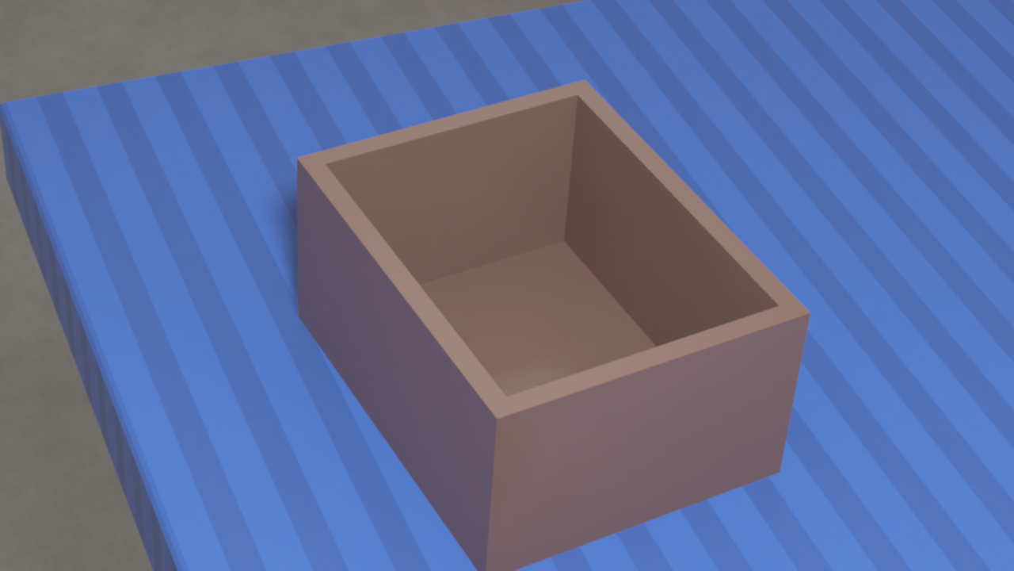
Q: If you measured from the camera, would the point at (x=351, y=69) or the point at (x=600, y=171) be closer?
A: point at (x=600, y=171)
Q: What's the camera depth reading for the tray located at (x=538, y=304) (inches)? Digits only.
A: 21.6
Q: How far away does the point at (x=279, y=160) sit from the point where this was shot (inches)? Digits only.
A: 23.4
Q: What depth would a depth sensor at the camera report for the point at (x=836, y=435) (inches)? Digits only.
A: 20.6
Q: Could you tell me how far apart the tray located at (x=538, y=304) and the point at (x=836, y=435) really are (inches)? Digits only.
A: 3.3
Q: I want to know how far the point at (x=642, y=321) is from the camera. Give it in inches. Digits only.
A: 21.3
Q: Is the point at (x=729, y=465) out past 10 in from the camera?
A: Yes.
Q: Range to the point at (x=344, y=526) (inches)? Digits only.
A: 19.3
